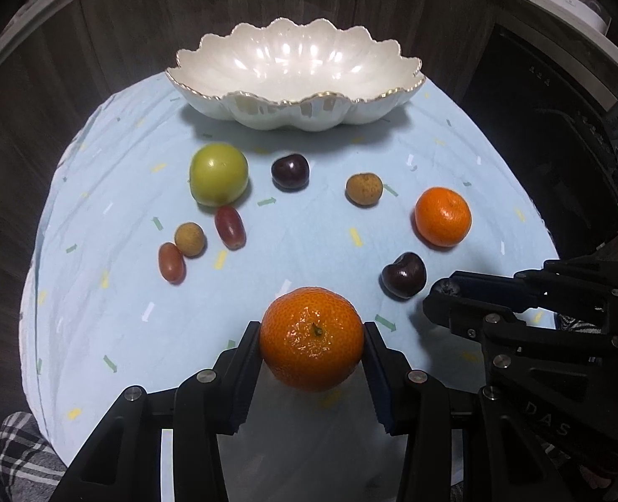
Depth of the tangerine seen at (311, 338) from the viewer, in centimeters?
Roughly 9 centimeters from the viewpoint.

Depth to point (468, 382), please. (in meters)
Depth: 0.14 meters.

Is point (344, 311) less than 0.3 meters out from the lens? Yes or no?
yes

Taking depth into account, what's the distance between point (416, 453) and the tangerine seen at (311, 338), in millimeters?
Just about 59 millimeters.

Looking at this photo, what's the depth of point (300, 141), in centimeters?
I'd estimate 23 centimeters.

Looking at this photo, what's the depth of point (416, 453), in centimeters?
Roughly 4 centimeters from the viewpoint.

